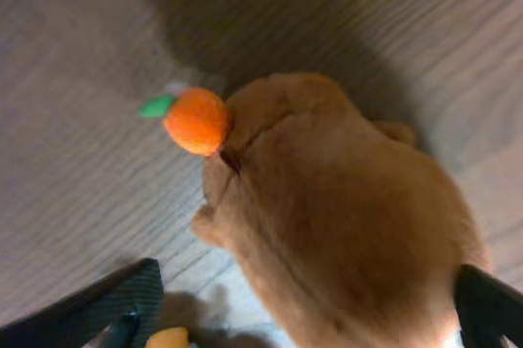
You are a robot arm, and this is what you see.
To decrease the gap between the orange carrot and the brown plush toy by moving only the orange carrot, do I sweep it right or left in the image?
right
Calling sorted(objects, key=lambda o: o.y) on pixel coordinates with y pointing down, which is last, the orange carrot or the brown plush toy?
the brown plush toy
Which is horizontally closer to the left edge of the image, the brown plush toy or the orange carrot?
the orange carrot
